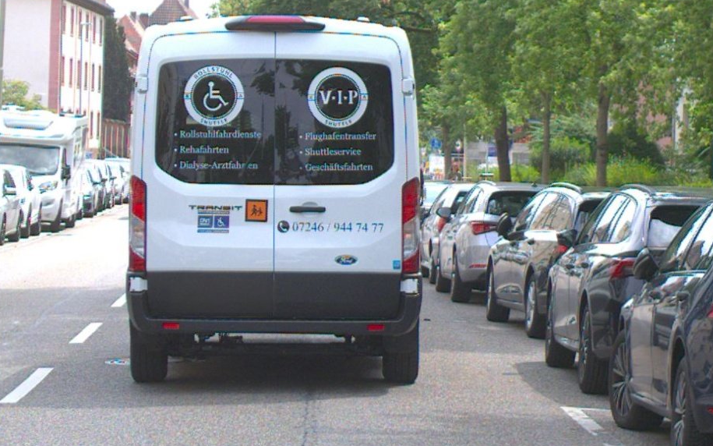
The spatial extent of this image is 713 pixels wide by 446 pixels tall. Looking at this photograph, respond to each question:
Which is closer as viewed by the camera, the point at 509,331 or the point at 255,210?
the point at 255,210

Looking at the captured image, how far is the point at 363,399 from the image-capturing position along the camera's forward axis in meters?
17.3

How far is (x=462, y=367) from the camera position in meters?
20.3

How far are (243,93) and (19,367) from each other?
3.90m

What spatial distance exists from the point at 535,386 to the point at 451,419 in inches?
115

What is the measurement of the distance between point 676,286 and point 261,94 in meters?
3.30

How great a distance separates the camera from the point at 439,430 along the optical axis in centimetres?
1544

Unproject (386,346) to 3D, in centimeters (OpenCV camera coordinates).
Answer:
(20, 82, 1798)

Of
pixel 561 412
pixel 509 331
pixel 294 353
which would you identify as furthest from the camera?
pixel 509 331

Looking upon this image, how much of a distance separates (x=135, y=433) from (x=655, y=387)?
9.99ft

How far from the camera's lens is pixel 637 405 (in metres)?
16.0

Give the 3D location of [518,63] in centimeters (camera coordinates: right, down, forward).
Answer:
(361, -353, 5944)

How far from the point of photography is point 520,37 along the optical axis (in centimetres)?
5884

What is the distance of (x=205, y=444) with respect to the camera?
576 inches

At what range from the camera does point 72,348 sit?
21.9 m

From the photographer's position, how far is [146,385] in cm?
1849

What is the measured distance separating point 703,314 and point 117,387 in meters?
5.90

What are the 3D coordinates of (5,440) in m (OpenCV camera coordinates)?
(-1.94, 1.20, 14.73)

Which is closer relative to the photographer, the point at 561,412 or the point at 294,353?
the point at 561,412

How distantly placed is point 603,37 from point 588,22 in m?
0.45

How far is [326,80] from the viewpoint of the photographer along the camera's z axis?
17.2 m

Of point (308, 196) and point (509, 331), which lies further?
point (509, 331)

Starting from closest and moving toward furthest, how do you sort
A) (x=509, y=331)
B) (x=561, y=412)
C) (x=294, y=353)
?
(x=561, y=412)
(x=294, y=353)
(x=509, y=331)
